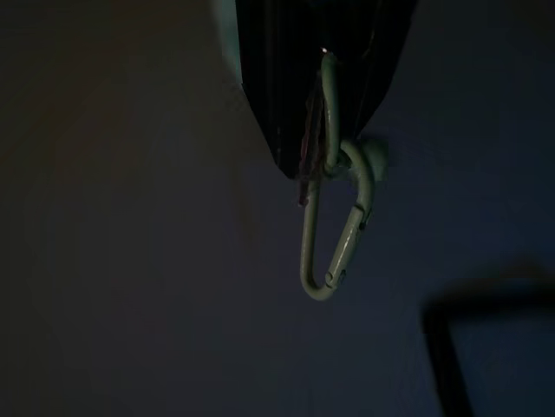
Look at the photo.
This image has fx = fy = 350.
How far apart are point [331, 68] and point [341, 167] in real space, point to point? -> approx. 0.023 m
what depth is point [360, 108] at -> approx. 0.075 m
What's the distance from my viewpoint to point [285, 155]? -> approx. 0.082 m
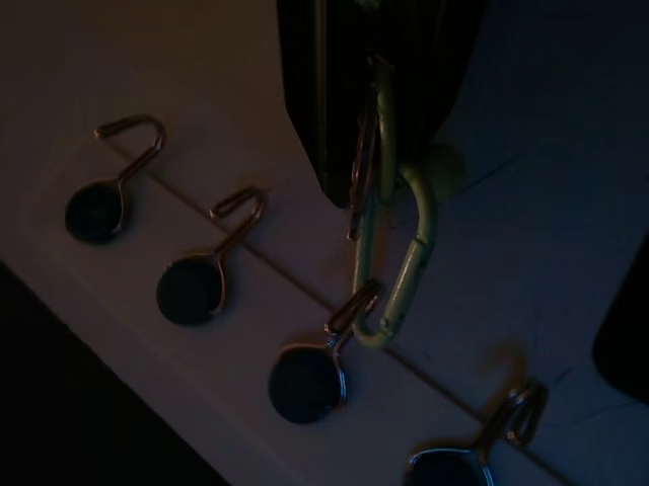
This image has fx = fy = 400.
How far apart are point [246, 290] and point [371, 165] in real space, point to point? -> approx. 0.066 m
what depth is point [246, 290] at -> approx. 0.125 m
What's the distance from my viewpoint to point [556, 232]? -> approx. 0.108 m
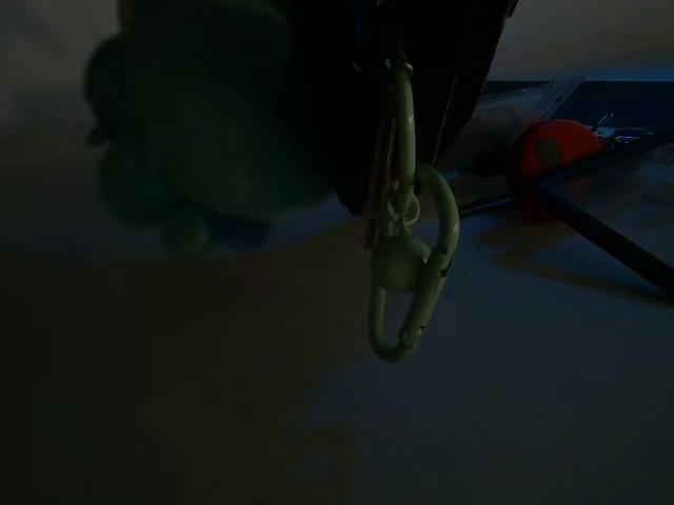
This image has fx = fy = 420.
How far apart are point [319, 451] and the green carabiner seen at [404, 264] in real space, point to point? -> approx. 0.058 m
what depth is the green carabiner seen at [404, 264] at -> approx. 0.079 m
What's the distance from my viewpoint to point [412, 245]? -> approx. 0.079 m
